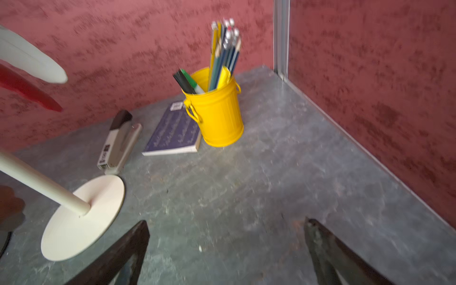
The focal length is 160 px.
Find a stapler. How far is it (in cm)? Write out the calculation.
Location: (124, 132)
Edges: (106, 174), (131, 115)
Size in the image = √((131 - 106)² + (174 - 115)²) = 64 px
Actual size ≈ 14.8 cm
Distance from the camera = focal length × actual size / size in the image = 160 × 14.8 / 64 = 37.0 cm
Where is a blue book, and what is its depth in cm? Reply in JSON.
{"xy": [176, 135], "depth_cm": 37.0}
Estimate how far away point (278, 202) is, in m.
0.229
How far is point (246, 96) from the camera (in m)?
0.428
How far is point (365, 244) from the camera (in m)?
0.178
